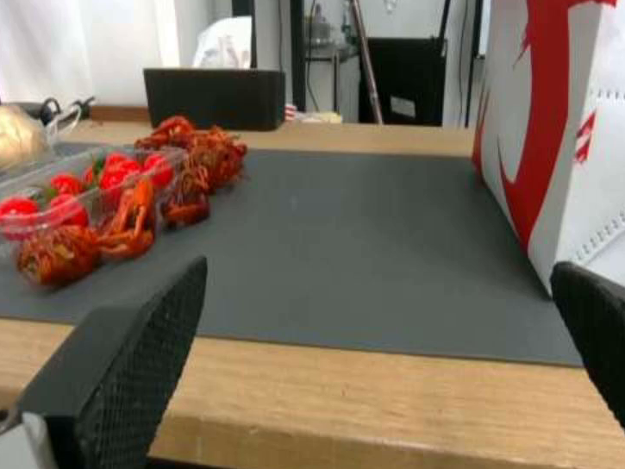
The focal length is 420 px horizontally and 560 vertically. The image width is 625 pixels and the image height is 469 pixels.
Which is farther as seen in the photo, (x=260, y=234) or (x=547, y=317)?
(x=260, y=234)

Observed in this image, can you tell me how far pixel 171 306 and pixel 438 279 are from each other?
0.716ft

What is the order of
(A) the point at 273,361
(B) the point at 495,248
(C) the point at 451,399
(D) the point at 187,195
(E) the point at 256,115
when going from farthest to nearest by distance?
1. (E) the point at 256,115
2. (D) the point at 187,195
3. (B) the point at 495,248
4. (A) the point at 273,361
5. (C) the point at 451,399

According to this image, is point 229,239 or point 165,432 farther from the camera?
point 229,239

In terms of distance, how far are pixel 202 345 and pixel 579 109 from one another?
0.236m

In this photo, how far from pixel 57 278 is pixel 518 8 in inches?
14.47

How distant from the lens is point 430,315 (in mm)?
250

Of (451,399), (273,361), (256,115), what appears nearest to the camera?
(451,399)

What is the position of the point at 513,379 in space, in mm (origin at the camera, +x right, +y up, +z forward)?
(100, -54, 200)

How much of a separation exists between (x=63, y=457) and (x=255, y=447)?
12.1cm

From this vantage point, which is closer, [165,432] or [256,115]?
[165,432]

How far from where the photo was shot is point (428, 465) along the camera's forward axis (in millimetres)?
168

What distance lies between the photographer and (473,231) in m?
0.354

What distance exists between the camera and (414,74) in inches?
101.53

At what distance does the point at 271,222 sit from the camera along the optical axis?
1.262ft

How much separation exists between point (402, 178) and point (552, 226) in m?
0.244

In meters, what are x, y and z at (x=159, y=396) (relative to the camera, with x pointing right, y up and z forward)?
(-0.036, -0.029, 0.100)

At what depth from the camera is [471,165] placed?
0.536m

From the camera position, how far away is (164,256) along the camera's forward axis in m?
0.333

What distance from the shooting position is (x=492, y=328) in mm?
235

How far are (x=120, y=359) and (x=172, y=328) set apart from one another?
2.1 centimetres

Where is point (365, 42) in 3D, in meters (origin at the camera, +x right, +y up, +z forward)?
(0.323, 0.877, 2.582)

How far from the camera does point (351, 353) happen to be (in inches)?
8.81
